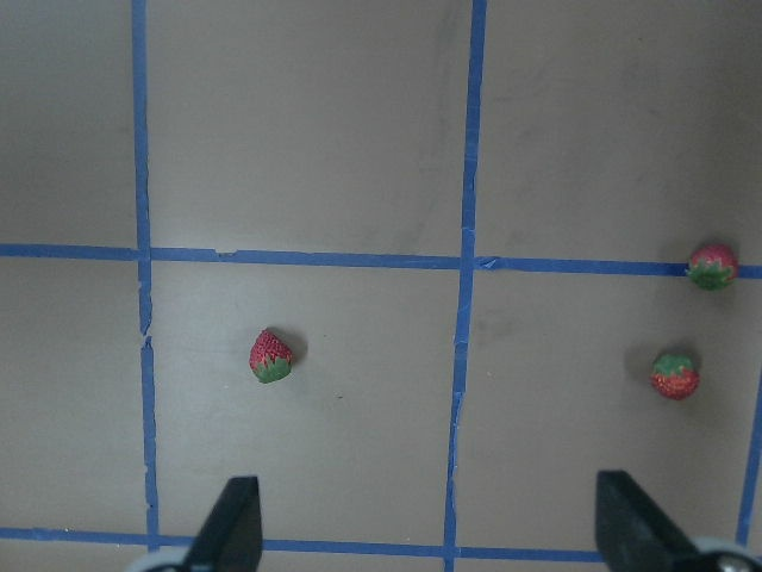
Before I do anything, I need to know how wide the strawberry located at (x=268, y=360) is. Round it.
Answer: 0.03 m
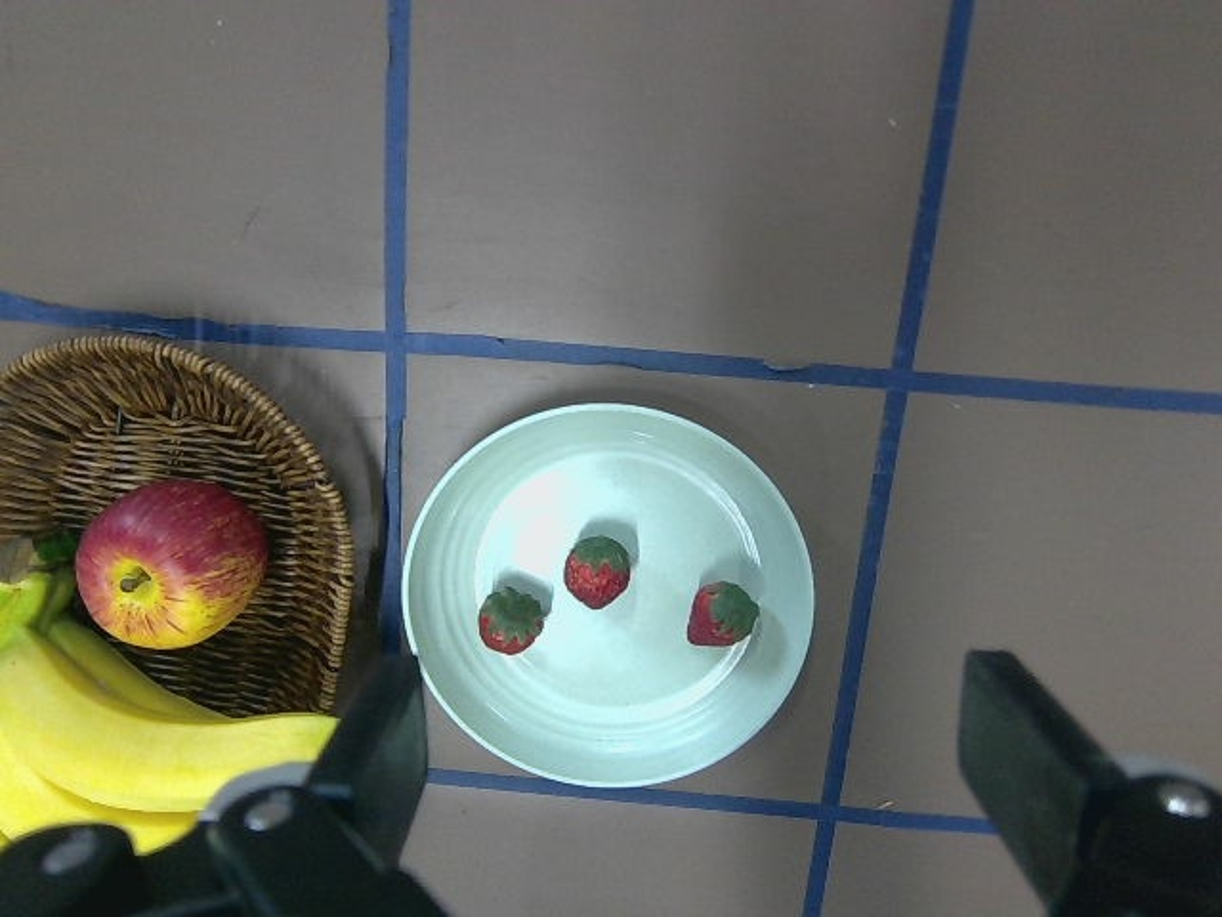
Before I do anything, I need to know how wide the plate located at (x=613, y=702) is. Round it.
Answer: 0.20 m
